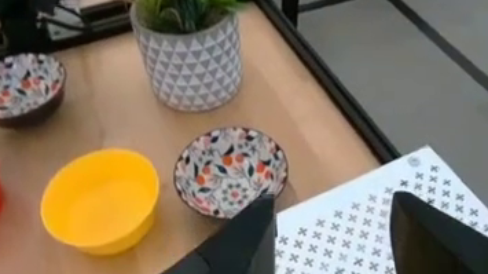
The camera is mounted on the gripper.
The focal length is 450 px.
- you're the gripper. is the plant at (x=184, y=0) less than 42 inches from your fingertips? (Y/N)
= Y
